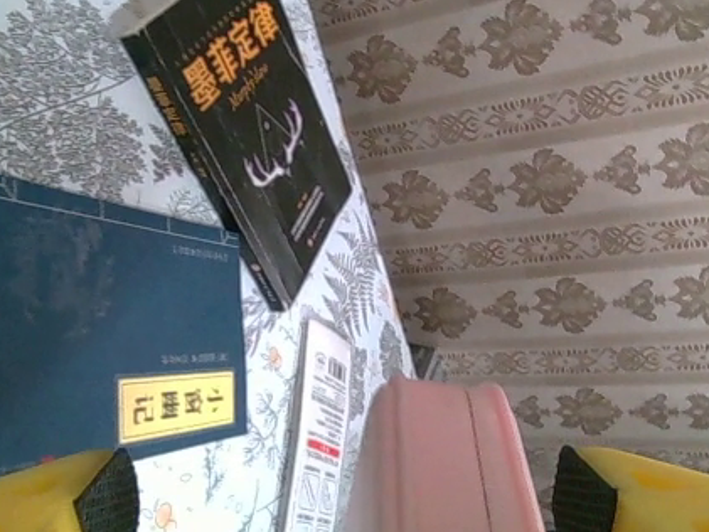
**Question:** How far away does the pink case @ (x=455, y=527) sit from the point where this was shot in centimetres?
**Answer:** 10.8 centimeters

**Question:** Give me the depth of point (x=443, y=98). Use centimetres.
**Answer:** 63.8 centimeters

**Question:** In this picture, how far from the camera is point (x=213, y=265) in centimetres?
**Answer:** 39.3 centimeters

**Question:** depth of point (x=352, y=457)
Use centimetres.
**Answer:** 56.1 centimeters

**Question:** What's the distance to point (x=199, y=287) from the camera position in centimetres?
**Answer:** 37.9 centimeters

